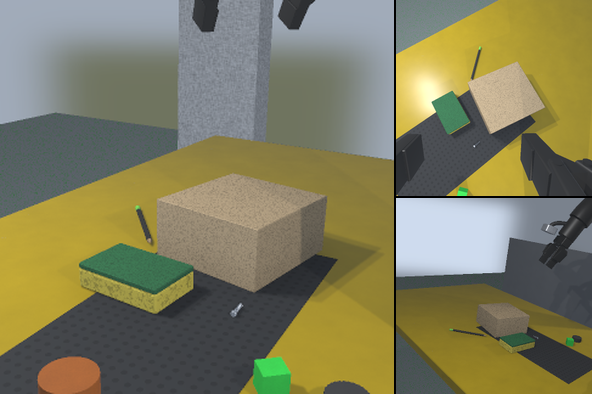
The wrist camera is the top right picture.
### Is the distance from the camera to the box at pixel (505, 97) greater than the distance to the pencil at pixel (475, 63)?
no

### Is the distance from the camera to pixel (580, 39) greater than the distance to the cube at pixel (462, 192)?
yes

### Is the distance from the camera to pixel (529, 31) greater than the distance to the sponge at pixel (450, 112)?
yes

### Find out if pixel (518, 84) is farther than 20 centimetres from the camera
yes

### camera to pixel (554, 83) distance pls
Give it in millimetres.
Around 436 millimetres.

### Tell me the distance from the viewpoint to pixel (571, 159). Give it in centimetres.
I'd say 37.4 centimetres.

